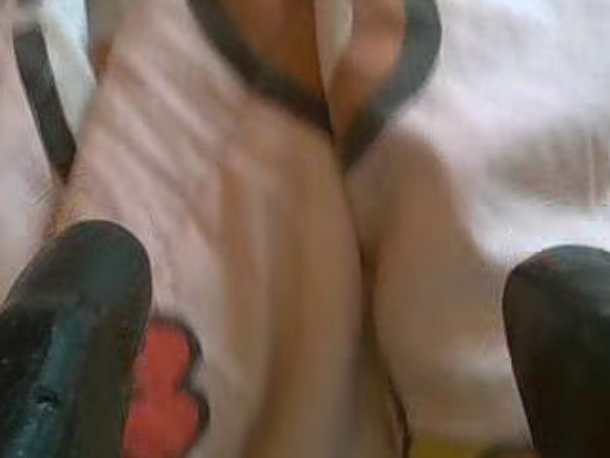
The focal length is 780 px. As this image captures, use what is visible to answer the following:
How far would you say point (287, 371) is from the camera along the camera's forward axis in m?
0.216

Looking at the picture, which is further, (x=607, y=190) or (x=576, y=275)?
(x=607, y=190)

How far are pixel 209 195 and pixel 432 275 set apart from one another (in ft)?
0.233

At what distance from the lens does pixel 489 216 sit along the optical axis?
19.8cm

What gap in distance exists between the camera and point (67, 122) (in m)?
0.234

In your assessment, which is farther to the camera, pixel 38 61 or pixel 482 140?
pixel 38 61

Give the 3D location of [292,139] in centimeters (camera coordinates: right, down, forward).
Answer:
(-0.4, -2.6, 22.5)

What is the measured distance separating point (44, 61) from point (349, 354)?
13.4 centimetres

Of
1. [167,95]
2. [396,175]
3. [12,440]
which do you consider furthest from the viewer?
[167,95]

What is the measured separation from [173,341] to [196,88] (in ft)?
0.256

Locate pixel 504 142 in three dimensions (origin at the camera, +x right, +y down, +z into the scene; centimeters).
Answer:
(5.3, -2.3, 20.6)

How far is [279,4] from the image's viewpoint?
23.6cm

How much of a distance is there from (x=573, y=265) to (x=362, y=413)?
0.127 m

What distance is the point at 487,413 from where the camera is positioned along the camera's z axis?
0.625ft

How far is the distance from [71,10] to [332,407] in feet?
0.510

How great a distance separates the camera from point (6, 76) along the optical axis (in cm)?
23.8

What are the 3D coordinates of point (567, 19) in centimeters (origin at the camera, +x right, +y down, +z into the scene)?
(8.2, -6.6, 24.4)

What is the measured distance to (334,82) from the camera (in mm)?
216

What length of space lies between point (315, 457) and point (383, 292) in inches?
2.03

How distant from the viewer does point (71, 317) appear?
0.240 ft

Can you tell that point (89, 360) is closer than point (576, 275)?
Yes

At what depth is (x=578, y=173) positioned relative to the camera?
0.219 meters

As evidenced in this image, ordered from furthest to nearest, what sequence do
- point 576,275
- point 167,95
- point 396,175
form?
1. point 167,95
2. point 396,175
3. point 576,275
